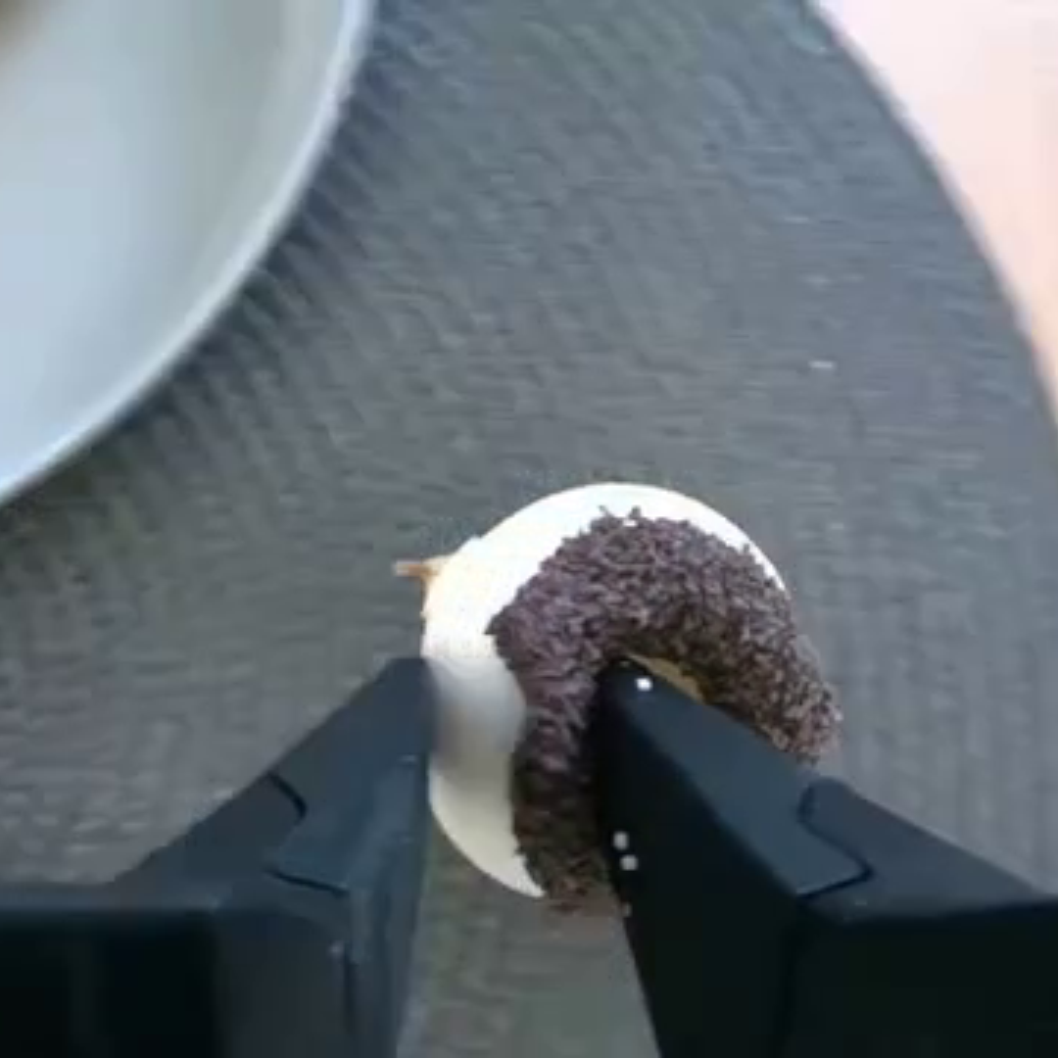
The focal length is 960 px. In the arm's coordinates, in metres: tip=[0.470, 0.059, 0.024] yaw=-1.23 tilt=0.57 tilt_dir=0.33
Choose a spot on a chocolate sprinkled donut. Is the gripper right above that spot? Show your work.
Chocolate sprinkled donut: at (556, 639)
Where the gripper would land: (516, 705)
Gap right in the picture ≈ 0.003 m
Gap up in the picture ≈ 0.005 m
Picture right, in the arm's axes = (cos(yaw), sin(yaw)) = (cos(-1.23), sin(-1.23)) = (0.334, -0.942)
Picture up, in the arm's axes = (-sin(yaw), cos(yaw)) = (0.942, 0.334)
Move = gap right × picture right + gap up × picture up = 0.003 × (0.334, -0.942) + 0.005 × (0.942, 0.334) = (0.006, -0.001) m
Target = tip + move = (0.470, 0.059) + (0.006, -0.001) = (0.476, 0.058) m
Distance to move = √(0.006² + (-0.001)²) = 0.006 m
Lined up (within 0.02 m)? 0.006 < 0.02, so yes
